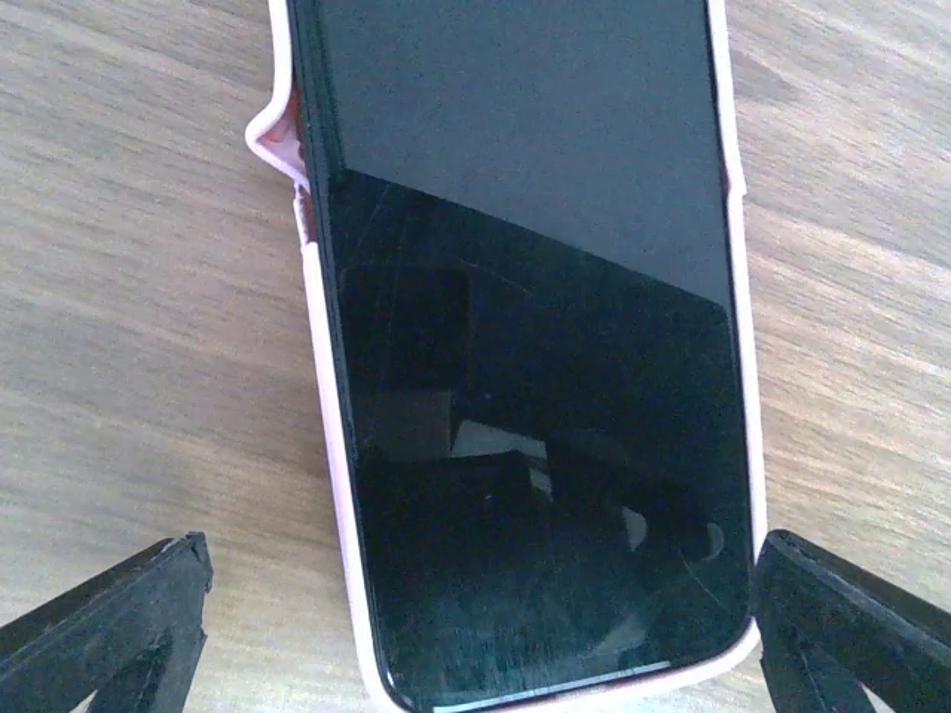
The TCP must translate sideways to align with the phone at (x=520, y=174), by 0.007m to the right.
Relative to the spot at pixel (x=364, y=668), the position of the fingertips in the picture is higher.
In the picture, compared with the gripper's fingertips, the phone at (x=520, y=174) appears higher.
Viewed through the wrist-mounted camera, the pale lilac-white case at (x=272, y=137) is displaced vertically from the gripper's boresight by 0.064m up.
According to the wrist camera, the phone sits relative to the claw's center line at 0.058m up.
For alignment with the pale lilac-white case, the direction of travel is left.
